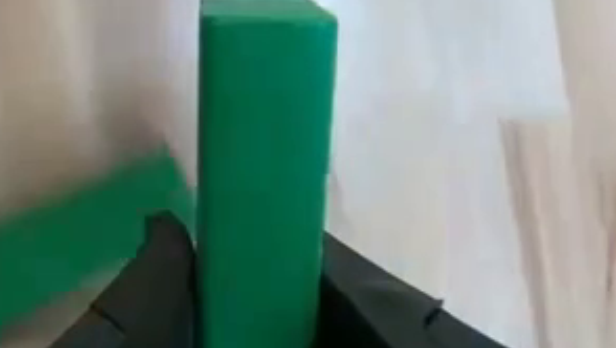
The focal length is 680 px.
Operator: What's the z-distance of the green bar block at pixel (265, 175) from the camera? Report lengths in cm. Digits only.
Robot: 7.5
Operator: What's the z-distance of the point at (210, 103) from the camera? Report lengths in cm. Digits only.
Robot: 7.3
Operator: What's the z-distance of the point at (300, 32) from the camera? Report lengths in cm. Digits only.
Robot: 7.2
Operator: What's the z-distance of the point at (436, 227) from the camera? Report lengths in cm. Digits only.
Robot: 19.9
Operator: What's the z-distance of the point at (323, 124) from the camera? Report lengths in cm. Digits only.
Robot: 7.5
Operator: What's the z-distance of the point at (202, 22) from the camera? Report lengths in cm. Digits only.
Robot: 7.2
